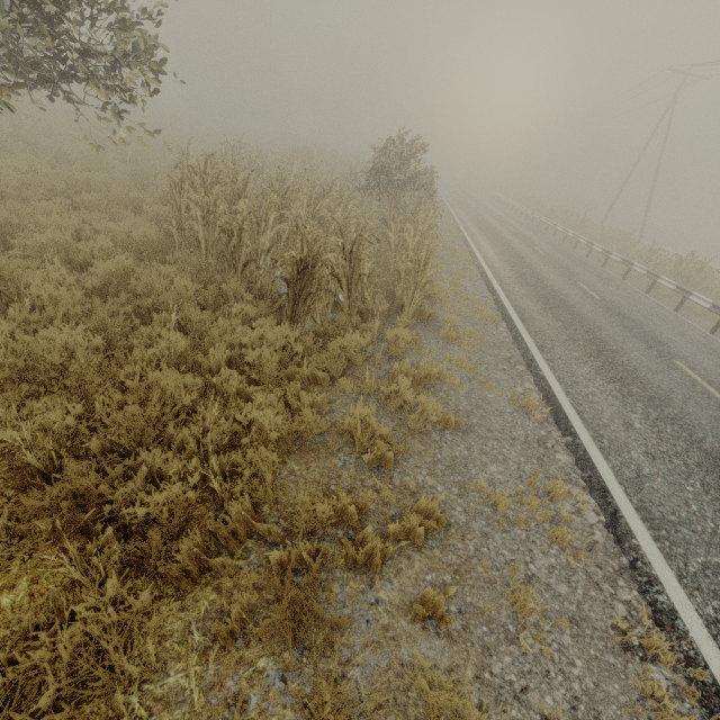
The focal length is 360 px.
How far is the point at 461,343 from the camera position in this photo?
23.7 ft

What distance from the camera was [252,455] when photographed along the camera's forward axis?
10.9ft

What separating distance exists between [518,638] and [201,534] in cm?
272

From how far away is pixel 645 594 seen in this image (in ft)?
10.9

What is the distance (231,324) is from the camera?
5852mm

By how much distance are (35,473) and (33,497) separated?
0.61 metres

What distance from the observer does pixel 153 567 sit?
270 cm

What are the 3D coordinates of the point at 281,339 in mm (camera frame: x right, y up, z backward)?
(-1134, 302, -5223)

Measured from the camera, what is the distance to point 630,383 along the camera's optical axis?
6777 mm

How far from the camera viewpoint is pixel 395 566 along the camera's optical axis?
3088 millimetres

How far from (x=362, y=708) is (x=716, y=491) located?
16.6 ft

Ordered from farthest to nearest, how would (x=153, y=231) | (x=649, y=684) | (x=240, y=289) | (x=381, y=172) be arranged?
(x=381, y=172) > (x=153, y=231) > (x=240, y=289) > (x=649, y=684)

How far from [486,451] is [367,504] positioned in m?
2.02

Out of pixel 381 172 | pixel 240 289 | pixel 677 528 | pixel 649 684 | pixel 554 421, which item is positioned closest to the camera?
pixel 649 684

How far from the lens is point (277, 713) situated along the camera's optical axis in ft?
7.14

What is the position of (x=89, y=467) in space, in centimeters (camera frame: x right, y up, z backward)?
(-235, -93, -313)

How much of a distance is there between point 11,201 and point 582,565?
36.9 ft

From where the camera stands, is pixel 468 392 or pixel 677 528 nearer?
pixel 677 528

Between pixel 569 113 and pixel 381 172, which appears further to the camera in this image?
pixel 569 113

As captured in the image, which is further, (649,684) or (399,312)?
(399,312)

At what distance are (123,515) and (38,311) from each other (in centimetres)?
366

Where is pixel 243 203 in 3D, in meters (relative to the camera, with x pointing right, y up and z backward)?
(-2.45, 3.31, -7.59)

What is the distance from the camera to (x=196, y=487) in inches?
138
